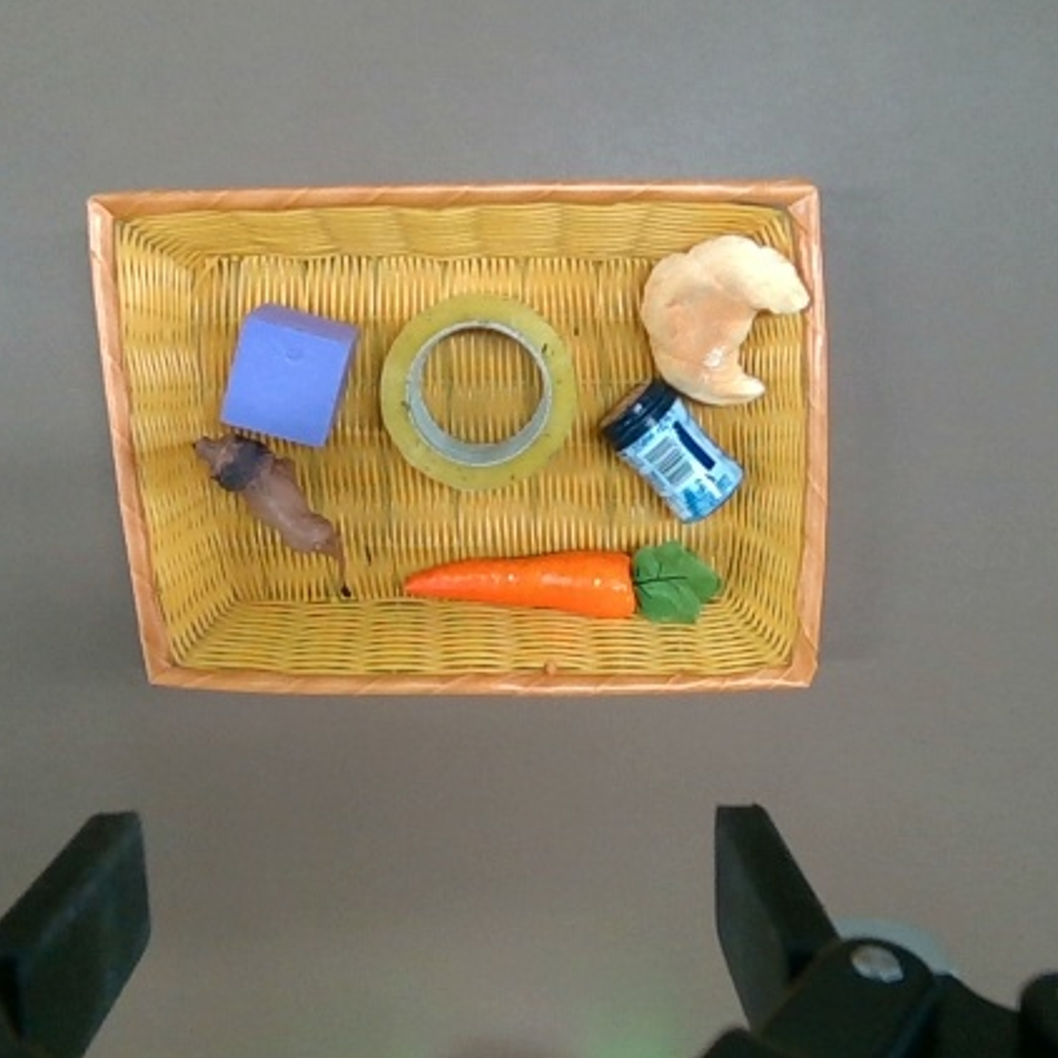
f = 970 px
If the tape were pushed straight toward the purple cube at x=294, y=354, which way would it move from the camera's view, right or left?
left
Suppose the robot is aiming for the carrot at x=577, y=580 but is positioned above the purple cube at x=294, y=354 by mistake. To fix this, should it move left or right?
right
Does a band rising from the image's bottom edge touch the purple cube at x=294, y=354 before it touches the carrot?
no
